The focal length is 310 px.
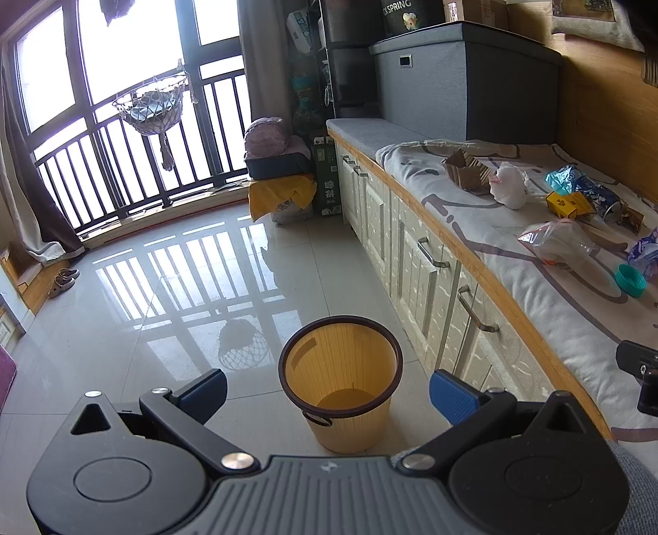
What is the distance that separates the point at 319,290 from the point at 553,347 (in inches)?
37.99

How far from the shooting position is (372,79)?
109.6cm

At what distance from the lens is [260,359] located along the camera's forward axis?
0.943 meters

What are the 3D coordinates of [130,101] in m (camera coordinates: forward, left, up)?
(1.039, 0.976, 0.979)

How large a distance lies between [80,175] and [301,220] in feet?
5.893

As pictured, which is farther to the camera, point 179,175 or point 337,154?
point 179,175

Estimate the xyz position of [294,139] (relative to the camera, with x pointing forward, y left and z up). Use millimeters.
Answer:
(1513, 188, 879)

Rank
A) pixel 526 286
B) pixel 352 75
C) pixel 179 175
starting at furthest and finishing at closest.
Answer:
pixel 179 175 → pixel 352 75 → pixel 526 286

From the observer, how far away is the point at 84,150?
1.506 meters

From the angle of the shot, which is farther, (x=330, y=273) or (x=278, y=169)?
(x=278, y=169)

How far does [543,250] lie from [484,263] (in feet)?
0.275

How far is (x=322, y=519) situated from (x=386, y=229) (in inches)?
34.13

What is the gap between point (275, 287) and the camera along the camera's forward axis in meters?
1.221

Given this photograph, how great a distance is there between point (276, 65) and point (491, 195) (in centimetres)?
160.8

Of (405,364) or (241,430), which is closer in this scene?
(241,430)

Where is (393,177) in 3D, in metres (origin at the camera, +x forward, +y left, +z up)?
(0.588, -0.134, 0.253)

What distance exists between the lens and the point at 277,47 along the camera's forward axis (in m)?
1.295

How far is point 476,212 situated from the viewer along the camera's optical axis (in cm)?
39.2

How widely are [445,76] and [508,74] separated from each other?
0.174m

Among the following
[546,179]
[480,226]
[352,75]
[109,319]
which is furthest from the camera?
[109,319]

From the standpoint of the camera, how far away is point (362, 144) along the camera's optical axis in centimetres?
78.6

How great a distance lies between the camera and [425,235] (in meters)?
0.591

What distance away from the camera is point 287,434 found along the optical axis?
73.7 cm
